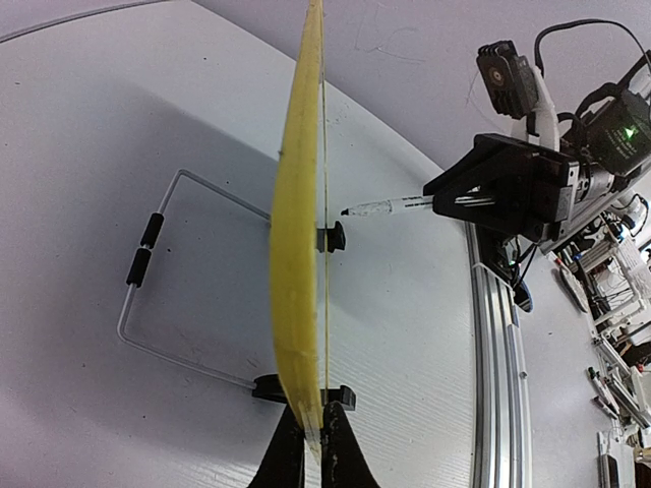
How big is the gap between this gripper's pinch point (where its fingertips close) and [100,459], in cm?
15.0

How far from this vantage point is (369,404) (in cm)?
25.9

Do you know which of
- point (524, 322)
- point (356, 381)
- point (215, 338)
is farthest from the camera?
point (524, 322)

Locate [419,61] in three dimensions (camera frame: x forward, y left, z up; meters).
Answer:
(0.577, -0.194, 0.333)

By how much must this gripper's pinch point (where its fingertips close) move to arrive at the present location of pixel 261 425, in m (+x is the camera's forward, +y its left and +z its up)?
(0.114, 0.037, -0.074)

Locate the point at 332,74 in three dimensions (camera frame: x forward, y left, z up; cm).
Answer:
(63.9, -3.1, 32.5)

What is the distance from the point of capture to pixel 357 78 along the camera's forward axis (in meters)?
0.631

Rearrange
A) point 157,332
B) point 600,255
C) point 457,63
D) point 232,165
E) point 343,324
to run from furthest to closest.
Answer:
point 600,255 → point 457,63 → point 232,165 → point 343,324 → point 157,332

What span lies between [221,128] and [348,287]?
223mm

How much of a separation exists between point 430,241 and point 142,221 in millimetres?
365

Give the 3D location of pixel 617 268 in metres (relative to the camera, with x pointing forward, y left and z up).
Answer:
(2.364, -2.796, -0.288)

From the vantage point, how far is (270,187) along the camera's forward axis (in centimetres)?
35.2

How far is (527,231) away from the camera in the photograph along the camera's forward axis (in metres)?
0.227

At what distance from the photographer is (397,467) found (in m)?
0.233

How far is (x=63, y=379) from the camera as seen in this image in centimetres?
15.6

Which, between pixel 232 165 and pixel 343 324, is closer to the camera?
pixel 343 324

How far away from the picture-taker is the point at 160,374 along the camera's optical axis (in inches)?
7.59

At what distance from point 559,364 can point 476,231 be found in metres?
0.287

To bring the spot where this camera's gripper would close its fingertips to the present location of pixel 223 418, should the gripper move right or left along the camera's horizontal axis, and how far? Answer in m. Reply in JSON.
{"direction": "left", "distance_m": 0.061}

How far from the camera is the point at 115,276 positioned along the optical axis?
8.39 inches

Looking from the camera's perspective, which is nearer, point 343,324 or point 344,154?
point 343,324

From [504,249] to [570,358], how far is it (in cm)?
26.6

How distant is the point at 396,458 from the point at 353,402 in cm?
7.2

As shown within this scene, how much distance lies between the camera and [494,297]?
1.483ft

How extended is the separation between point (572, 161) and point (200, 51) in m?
0.499

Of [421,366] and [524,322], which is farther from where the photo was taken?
[524,322]

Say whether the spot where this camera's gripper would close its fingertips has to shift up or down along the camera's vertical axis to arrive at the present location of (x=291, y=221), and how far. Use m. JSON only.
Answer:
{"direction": "up", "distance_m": 0.054}
